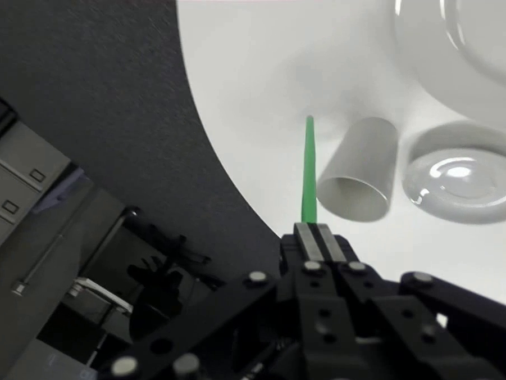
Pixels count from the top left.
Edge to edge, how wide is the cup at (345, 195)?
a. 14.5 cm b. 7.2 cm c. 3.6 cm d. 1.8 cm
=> b
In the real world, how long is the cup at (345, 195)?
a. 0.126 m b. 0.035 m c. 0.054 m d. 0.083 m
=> a
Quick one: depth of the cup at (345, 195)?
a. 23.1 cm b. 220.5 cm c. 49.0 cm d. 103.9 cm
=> c
